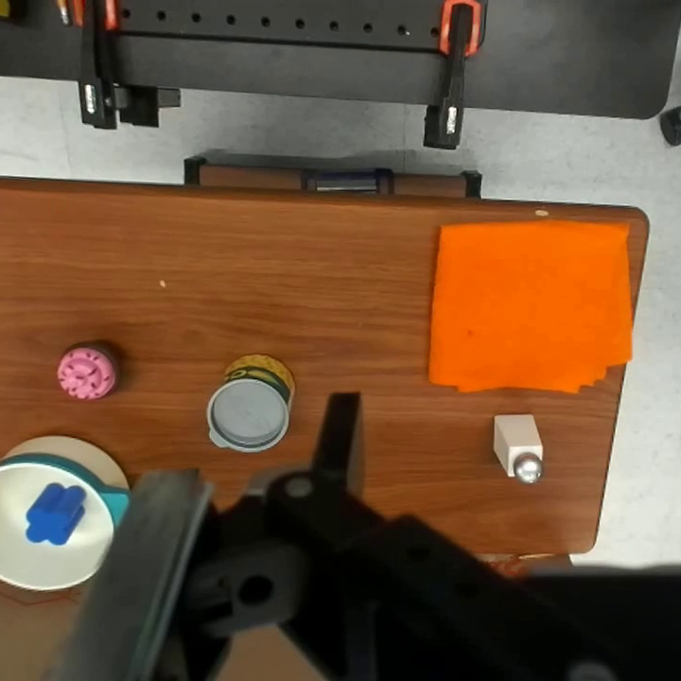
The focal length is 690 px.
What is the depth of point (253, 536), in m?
0.11
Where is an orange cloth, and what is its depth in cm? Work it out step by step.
Pixel: (532, 287)
Edges: (432, 305), (630, 308)
Apparent size = sqrt((630 - 432)**2 + (308 - 305)**2) = 198 px
Actual size ~ 17.5 cm
Depth = focal length * actual size / apparent size = 690 * 17.5 / 198 = 61.0 cm
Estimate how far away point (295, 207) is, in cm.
56.4
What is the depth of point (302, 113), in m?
1.19
